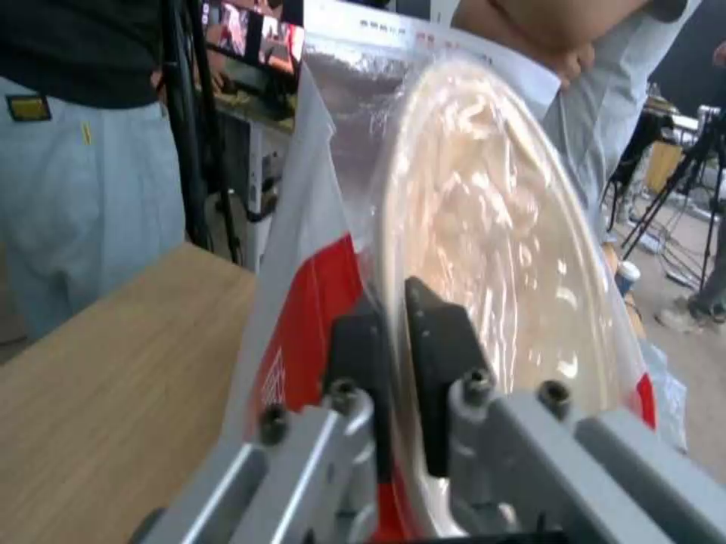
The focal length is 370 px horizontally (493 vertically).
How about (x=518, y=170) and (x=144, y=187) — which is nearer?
(x=518, y=170)

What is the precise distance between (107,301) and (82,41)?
11.41 inches

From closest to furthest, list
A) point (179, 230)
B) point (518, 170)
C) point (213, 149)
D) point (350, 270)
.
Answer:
point (350, 270)
point (518, 170)
point (179, 230)
point (213, 149)

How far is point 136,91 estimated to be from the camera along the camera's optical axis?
61.8cm

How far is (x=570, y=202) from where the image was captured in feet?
0.693

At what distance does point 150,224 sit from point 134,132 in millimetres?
125

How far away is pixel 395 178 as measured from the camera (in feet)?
0.472

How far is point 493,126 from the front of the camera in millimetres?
200

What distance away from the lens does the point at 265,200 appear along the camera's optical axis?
58.18 inches

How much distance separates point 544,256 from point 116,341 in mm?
477

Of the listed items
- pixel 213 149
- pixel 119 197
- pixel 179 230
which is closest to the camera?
pixel 119 197

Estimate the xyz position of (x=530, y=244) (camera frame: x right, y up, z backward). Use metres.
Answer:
(0.096, 0.015, -0.211)

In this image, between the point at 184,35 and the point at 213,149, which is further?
the point at 213,149

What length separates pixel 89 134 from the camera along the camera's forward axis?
0.569m

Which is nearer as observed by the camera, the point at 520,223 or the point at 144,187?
the point at 520,223

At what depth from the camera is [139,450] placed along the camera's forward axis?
36.9 centimetres

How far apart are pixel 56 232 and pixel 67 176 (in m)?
0.080

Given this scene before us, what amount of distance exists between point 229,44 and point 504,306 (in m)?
1.287

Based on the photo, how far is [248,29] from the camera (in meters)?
1.192

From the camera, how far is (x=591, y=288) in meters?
0.213

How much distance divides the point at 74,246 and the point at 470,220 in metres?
0.683

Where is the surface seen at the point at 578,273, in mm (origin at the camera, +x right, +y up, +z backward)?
(125, 3, -212)

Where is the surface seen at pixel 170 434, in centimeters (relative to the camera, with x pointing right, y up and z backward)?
(-19.9, -12.2, -38.5)
